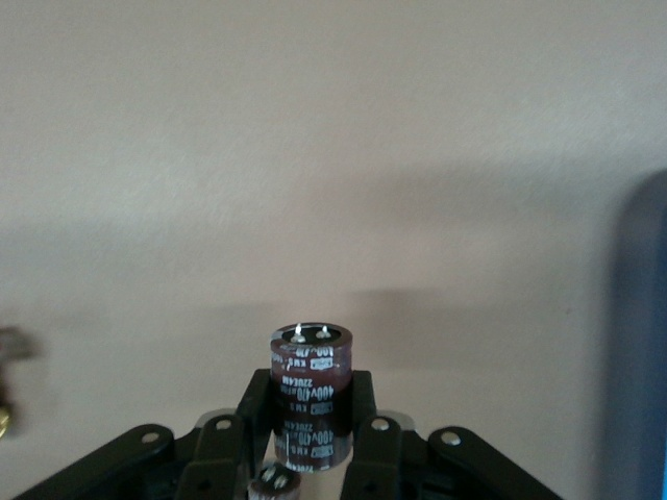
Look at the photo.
| further back: the capacitor at 312,390 or point 461,304 | point 461,304 |
| lens-to-point 191,336 distance (cm) | 24 |
| point 56,118 z-depth (cm) | 22 |
| viewer distance to point 471,61 (cm) | 21 |
| point 251,199 depth estimate (cm) | 22 |
